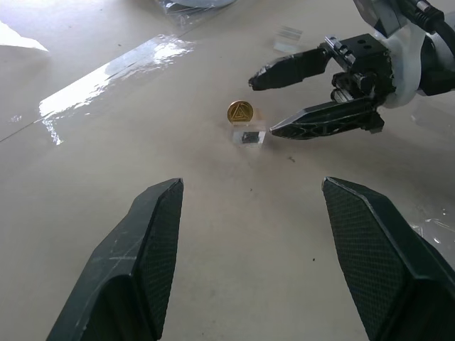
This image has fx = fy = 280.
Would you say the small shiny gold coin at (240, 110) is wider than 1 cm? Yes
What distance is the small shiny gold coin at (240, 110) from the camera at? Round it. 26 cm or so.
